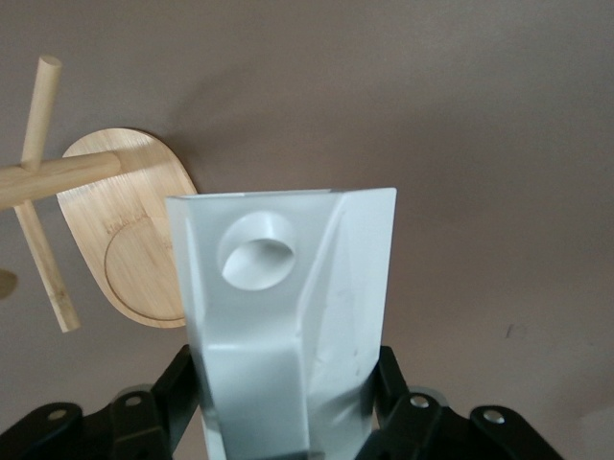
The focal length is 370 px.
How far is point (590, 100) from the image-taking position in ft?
1.29

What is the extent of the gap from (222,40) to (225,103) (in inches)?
2.25

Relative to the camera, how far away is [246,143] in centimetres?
37.8

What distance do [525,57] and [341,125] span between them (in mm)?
200

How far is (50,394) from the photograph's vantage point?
17.34 inches

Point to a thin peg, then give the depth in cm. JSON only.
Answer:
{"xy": [40, 240], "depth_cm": 23.2}

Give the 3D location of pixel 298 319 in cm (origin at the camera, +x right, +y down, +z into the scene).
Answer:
(-0.3, 2.6, 11.1)

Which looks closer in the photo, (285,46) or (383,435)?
(383,435)

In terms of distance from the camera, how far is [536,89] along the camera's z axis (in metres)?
0.39

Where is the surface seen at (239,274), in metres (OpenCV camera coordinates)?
(-0.022, 0.012, 0.114)

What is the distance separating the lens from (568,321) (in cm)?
46.7

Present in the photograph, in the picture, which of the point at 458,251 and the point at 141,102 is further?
the point at 458,251

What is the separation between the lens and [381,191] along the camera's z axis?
12.0 cm

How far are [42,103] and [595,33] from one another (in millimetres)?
487

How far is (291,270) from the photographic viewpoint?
0.12 m

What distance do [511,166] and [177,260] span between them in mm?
399

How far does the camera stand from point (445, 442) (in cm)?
10.2

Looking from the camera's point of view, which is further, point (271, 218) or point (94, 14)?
point (94, 14)

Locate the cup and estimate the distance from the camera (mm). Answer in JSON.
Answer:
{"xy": [288, 307], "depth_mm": 112}
